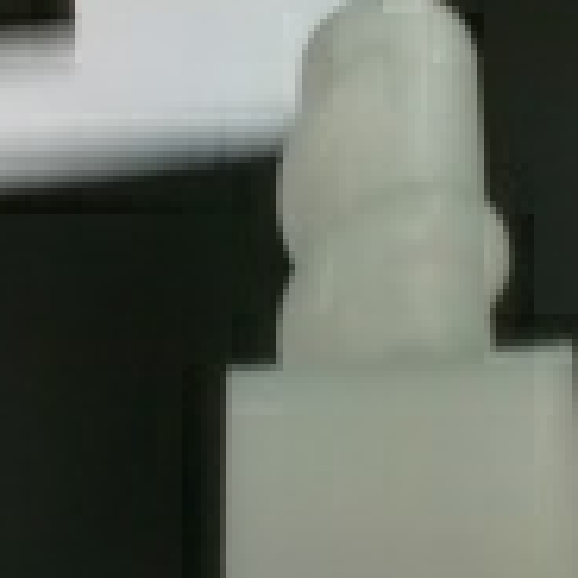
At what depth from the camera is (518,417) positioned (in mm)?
81

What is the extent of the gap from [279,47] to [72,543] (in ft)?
0.189

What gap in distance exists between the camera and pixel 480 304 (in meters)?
0.090

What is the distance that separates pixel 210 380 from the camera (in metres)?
0.164

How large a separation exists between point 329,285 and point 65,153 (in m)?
0.091

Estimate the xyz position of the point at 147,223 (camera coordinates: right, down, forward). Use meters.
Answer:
(-0.024, -0.006, 0.167)

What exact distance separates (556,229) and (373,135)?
0.263 ft

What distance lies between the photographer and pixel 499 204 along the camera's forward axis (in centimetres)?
16.5

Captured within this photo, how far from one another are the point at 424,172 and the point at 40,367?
3.62 inches

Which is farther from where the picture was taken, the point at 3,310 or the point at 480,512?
the point at 3,310

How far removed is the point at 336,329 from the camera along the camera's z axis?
0.087m

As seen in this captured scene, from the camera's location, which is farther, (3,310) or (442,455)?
(3,310)

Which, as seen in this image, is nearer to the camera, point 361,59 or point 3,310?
point 361,59

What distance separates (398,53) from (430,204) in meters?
0.010

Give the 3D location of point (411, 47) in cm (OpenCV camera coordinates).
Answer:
(1.2, -1.3, 9.5)

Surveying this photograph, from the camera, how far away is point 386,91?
0.094m

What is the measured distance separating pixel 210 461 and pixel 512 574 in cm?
9.0

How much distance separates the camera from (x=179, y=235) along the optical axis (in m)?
0.167

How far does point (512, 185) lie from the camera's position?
0.165 meters

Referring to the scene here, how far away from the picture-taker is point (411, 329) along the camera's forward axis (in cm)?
8.6

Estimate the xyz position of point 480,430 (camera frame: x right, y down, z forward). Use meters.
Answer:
(0.016, 0.007, 0.081)
